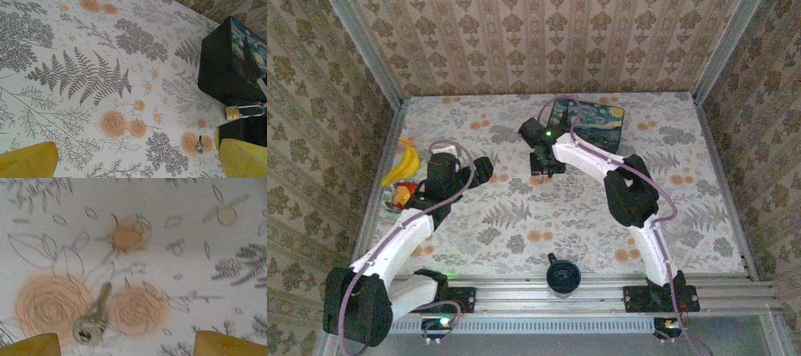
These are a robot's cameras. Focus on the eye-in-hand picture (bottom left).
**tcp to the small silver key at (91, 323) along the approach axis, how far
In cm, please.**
about 3.9 centimetres

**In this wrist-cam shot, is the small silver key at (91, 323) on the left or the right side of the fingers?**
left

